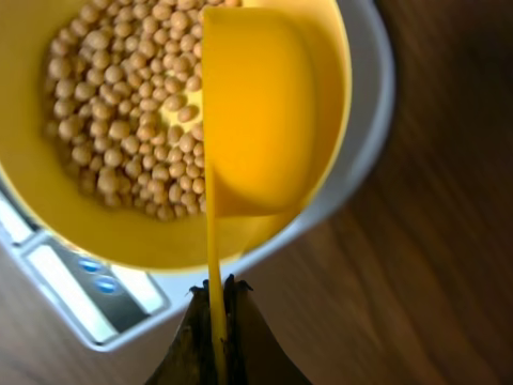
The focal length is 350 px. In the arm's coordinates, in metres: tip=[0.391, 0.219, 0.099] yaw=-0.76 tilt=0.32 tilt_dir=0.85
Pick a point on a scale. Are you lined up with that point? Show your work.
Scale: at (113, 301)
Where the gripper would land: (214, 231)
Offset right in the picture: about -0.055 m
Offset up in the picture: about -0.037 m
Picture right, in the arm's axes = (cos(yaw), sin(yaw)) = (cos(-0.76), sin(-0.76)) = (0.725, -0.689)
Picture up, in the arm's axes = (-sin(yaw), cos(yaw)) = (0.689, 0.725)
Move = offset right * picture right + offset up * picture up = -0.055 * (0.725, -0.689) + (-0.037) * (0.689, 0.725) = (-0.065, 0.011) m
New position = tip + move = (0.391, 0.219) + (-0.065, 0.011) = (0.326, 0.230) m
Distance to move = sqrt((-0.065)^2 + 0.011^2) = 0.066 m
Lined up (within 0.02 m)? 0.066 >= 0.02, so no
